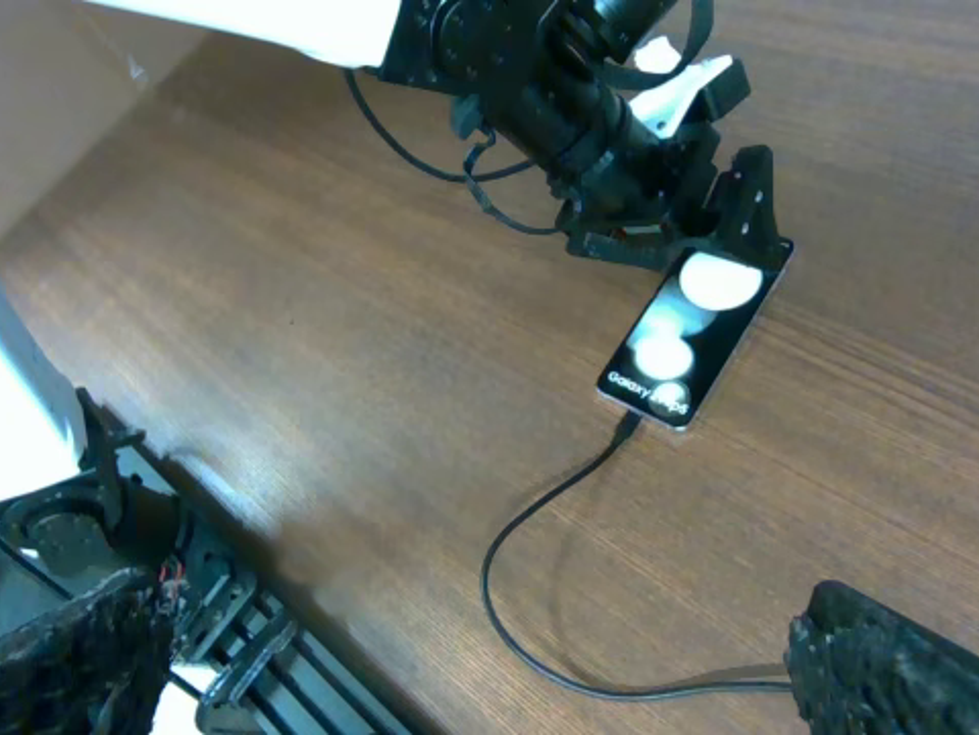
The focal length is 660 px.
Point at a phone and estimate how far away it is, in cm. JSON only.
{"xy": [674, 354], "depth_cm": 45.6}
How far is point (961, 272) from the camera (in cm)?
42.6
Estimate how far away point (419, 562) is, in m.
0.444
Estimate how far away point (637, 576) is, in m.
0.397
